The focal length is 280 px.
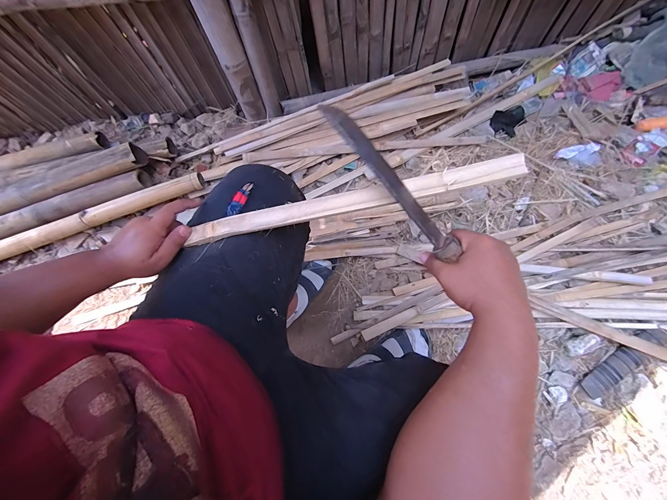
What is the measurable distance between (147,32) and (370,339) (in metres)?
0.97

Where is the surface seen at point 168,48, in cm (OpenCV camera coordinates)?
(-45.0, -55.0, 77.2)

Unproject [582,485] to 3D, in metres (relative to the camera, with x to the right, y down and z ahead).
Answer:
(0.546, 0.516, 0.620)

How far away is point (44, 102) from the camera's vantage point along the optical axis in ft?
2.94

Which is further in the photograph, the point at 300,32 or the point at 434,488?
the point at 300,32

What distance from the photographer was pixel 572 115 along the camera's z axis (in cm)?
90.4

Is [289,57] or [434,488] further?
[289,57]

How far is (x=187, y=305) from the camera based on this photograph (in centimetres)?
41.3

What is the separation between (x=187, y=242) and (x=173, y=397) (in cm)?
23.4

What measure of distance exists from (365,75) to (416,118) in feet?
0.75

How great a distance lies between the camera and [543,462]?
63.4 cm

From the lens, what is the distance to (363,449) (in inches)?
12.81

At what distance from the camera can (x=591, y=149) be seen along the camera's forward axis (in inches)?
33.71

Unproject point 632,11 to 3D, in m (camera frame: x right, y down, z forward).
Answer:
(1.012, -0.809, 0.958)

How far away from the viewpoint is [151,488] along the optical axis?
20.5cm

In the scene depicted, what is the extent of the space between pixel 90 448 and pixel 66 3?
2.903ft

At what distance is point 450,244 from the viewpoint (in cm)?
33.7

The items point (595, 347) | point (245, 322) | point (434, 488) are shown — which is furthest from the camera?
point (595, 347)

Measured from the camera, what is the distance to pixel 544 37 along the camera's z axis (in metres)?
0.99

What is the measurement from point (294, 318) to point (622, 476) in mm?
811

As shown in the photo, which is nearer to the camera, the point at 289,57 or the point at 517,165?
the point at 517,165

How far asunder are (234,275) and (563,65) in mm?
1283

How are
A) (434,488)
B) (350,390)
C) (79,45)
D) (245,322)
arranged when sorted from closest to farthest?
(434,488), (350,390), (245,322), (79,45)
